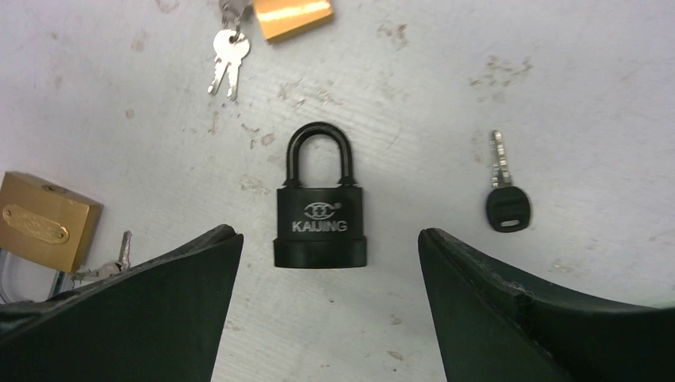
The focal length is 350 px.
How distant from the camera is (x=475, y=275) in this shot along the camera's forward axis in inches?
3.59

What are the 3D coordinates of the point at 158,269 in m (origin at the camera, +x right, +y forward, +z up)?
(-0.048, 0.093, -0.021)

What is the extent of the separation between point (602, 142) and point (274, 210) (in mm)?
210

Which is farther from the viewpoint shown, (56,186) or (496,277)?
(56,186)

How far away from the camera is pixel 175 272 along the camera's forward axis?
3.61 inches

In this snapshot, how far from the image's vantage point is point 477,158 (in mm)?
217

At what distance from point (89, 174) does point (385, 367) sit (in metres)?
0.25

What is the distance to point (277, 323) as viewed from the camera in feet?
0.78

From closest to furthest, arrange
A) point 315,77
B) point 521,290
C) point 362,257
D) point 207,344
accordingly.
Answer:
point 521,290 → point 207,344 → point 362,257 → point 315,77

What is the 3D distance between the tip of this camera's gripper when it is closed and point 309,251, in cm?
5.7

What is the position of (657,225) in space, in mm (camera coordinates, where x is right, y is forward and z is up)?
(197, 209, -21)

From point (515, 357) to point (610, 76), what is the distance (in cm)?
21.4

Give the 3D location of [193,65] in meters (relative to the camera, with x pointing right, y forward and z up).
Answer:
(-0.095, 0.231, 0.084)

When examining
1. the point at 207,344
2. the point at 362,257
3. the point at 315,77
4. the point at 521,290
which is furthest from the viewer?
the point at 315,77

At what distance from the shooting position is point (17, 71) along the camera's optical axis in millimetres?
244

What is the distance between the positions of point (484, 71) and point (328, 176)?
0.12 m

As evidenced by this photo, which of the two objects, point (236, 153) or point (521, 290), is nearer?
point (521, 290)

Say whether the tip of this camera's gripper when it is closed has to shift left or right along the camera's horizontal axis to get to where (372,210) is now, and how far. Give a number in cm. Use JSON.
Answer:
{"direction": "right", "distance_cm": 2.8}

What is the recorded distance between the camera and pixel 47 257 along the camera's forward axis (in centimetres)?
23.4

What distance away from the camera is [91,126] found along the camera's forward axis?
0.24m

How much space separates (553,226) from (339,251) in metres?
0.14

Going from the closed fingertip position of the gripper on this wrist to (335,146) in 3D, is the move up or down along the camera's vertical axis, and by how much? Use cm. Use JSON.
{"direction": "up", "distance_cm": 4.7}

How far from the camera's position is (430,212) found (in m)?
0.22

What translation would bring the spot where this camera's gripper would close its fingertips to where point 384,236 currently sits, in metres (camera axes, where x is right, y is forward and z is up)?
(0.035, 0.076, -0.012)

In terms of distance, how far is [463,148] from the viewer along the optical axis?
21.7cm

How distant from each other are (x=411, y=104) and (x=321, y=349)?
0.17 metres
